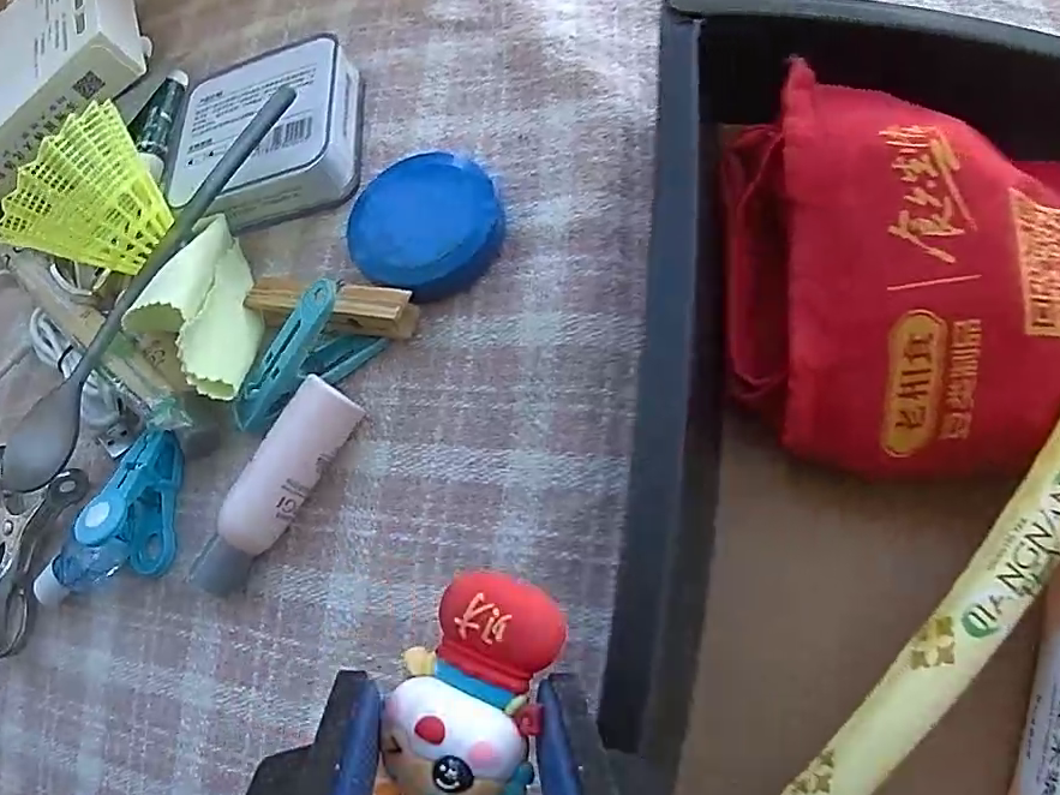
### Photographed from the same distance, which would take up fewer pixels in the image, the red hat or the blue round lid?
The red hat

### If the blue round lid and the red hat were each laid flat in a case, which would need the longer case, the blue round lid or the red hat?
The blue round lid

